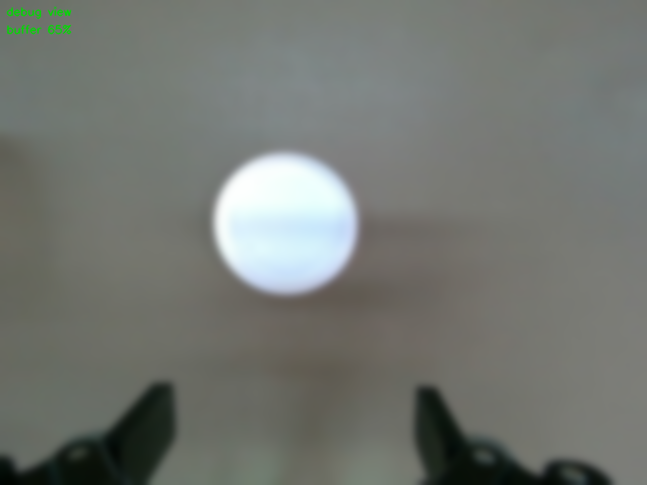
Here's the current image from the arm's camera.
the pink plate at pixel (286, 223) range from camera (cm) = 55.0
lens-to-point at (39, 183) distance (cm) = 53.7
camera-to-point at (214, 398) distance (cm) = 60.9
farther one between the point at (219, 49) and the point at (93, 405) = point at (93, 405)
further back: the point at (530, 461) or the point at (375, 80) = point at (530, 461)
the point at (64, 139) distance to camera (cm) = 52.5
